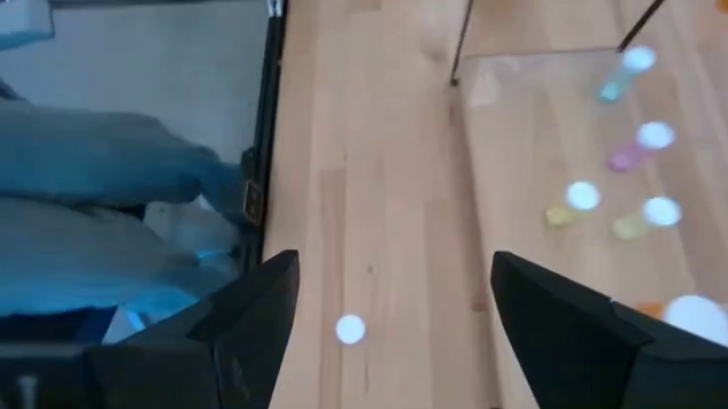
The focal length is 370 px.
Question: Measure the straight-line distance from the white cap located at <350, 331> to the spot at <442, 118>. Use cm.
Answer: About 28.7 cm, straight-line.

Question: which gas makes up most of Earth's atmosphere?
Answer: nitrogen

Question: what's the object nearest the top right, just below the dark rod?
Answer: a small teal vial with a white cap

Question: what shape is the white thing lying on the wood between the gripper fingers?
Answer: It's a small round disc.

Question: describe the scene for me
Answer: A gripper is over a light wooden table, with its two dark fingers at the bottom of the frame. Several small colored vials with white tops stand on the right around a clear panel or tray, and a white disc lies on the wood between the fingers. On the left, past the table edge, someone's legs in blue pants are visible.

